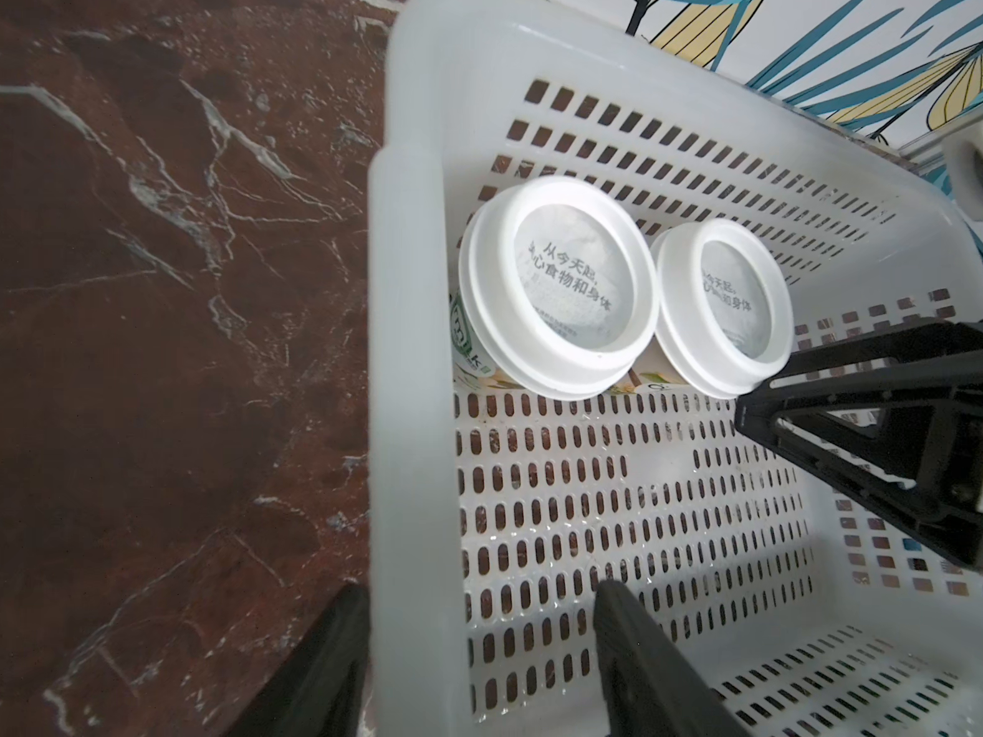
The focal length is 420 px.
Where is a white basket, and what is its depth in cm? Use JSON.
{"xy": [829, 645], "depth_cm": 23.6}
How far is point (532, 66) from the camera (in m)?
0.134
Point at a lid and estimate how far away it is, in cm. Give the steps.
Pixel: (725, 325)
Opposite edges: (718, 218), (729, 397)
Size in pixels = sqrt((729 - 718)^2 + (397 - 218)^2) = 179 px
Real size: about 6.9 cm
Distance = focal length * real size / size in pixels = 420 * 6.9 / 179 = 16.2 cm
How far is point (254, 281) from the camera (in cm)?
17.5
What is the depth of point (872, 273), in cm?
27.2
